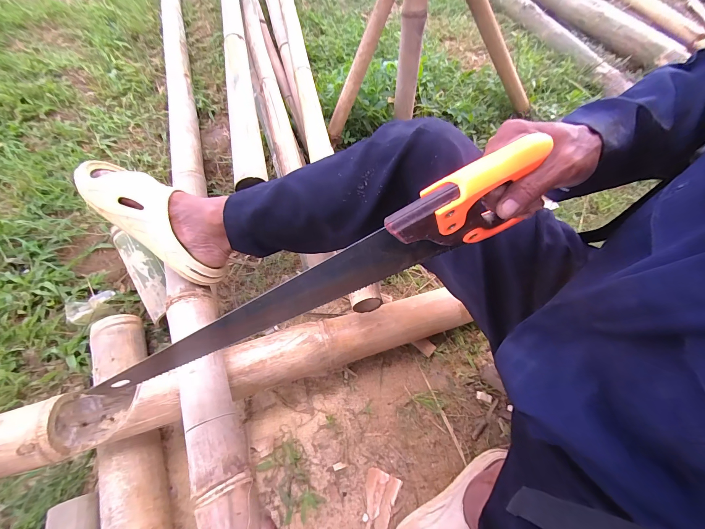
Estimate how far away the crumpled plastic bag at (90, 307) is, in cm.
66.1
